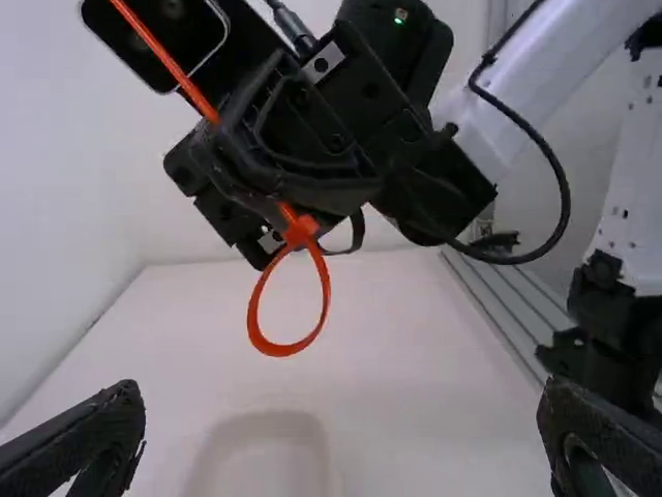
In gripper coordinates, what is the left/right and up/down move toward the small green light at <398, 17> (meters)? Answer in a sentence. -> Shift 0.032 m to the right and 0.092 m up.
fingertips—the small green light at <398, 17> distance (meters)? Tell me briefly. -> 0.210 m, roughly.
